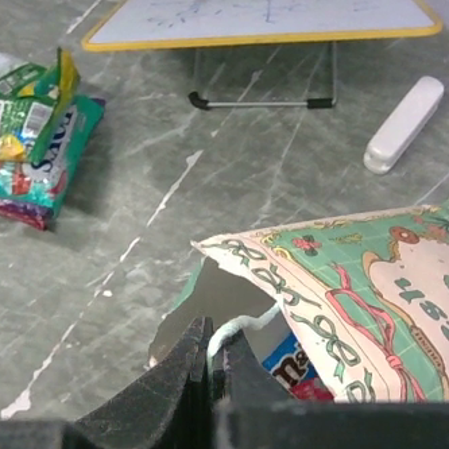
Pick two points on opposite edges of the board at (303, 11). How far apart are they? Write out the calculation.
True size ≈ 29.7 cm
Edges: (100, 22), (425, 6)
Size in pixels = √((425 − 100)² + (22 − 6)²) = 325 px
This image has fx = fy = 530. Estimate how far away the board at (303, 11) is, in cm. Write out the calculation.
Distance = focal length × true size / size in pixels = 530 × 29.7 / 325 = 48.4 cm
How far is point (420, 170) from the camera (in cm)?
53.1
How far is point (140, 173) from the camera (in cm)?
54.9
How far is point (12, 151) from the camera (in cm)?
46.7
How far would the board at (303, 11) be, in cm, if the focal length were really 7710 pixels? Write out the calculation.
Distance = focal length × true size / size in pixels = 7710 × 29.7 / 325 = 704.6 cm
